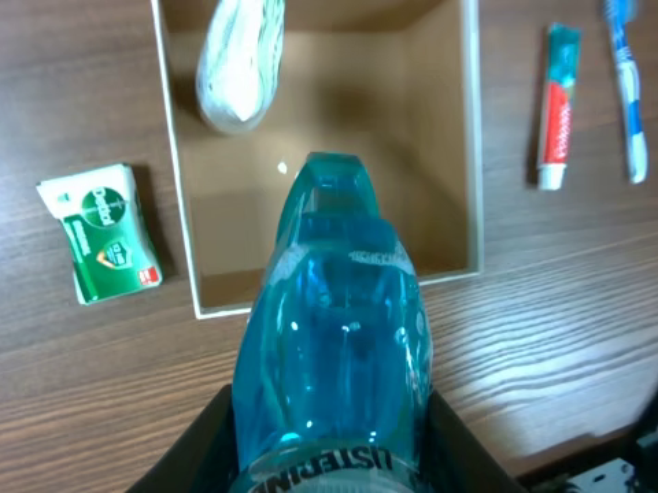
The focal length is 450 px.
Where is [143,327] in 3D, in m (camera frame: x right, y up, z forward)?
(-0.144, -0.063, 0.344)

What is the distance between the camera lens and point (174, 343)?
35.2cm

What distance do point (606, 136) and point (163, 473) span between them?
489mm

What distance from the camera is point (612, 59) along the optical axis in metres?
0.415

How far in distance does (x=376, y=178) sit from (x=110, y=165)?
20.4 centimetres

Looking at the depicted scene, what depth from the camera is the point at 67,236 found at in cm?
29.4

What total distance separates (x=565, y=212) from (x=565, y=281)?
0.227 feet

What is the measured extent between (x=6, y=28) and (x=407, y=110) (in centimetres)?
29.1

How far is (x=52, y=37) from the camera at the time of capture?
0.988ft

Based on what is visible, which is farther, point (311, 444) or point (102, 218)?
point (102, 218)

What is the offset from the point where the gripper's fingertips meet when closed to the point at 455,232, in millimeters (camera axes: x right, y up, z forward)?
(88, 44, 213)

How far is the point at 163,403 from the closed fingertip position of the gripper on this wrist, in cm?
30.8

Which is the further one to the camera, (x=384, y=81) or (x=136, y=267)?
(x=384, y=81)

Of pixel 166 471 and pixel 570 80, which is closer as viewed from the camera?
pixel 166 471

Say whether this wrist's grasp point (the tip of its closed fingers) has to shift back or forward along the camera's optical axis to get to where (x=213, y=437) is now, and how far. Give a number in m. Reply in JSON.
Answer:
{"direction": "back", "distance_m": 0.027}

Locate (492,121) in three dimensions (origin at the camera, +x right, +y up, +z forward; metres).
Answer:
(0.146, 0.111, 0.393)

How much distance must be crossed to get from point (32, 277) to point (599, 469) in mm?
556

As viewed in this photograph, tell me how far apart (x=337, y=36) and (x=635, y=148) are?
313 millimetres

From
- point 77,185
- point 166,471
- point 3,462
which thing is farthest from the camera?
point 3,462

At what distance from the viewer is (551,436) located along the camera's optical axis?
1.537ft

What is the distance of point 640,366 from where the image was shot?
0.486 m

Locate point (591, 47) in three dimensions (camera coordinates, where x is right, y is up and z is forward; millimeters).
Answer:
(244, 185, 407)

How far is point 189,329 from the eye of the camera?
35.3 cm

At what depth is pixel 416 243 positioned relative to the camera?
37.7 cm

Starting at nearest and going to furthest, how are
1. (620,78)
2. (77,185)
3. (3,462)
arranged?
1. (77,185)
2. (3,462)
3. (620,78)

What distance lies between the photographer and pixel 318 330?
72 mm

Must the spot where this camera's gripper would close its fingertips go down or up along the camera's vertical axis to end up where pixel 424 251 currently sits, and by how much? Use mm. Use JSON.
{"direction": "up", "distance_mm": 30}
